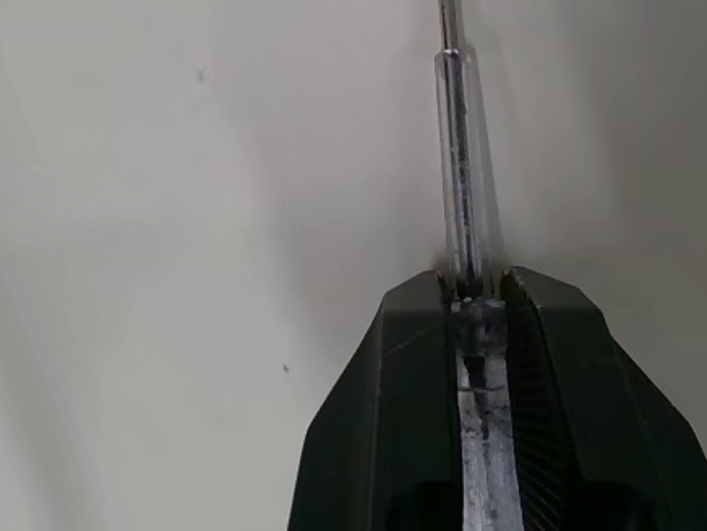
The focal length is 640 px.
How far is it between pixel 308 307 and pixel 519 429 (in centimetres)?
3.9

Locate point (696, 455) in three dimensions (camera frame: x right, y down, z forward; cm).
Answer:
(3.4, 1.9, 6.1)

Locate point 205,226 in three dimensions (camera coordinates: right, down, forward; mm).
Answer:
(-24, -6, 107)

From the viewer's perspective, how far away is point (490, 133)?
0.319 feet

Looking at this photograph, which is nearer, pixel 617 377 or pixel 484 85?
pixel 617 377

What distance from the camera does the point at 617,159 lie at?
0.094m

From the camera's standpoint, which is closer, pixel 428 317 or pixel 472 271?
pixel 428 317

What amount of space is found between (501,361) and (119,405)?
66 millimetres

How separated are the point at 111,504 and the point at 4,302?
0.040m

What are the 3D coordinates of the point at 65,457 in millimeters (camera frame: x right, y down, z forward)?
(-50, 34, 119)

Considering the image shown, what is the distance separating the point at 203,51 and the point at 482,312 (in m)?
0.060

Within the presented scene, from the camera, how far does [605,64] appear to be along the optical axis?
0.303 feet

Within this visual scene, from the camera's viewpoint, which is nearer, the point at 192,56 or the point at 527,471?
the point at 527,471

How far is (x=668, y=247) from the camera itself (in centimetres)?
9.5

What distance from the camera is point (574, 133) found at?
0.310 feet

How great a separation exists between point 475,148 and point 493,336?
2.9 centimetres

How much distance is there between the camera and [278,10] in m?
0.099

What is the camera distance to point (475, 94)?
0.097 meters

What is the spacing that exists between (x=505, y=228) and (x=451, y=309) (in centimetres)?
1.6

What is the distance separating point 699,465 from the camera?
6.0 cm

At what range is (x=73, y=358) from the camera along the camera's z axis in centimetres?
11.6
